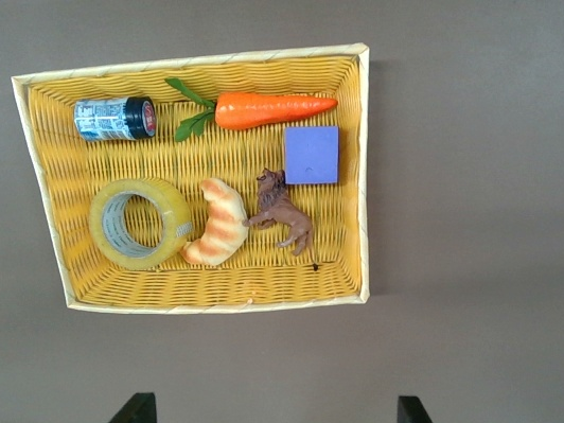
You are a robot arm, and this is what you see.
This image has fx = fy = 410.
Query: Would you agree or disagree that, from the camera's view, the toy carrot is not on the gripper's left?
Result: disagree
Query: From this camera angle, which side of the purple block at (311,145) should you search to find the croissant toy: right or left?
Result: left
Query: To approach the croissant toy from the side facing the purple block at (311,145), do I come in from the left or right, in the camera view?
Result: right
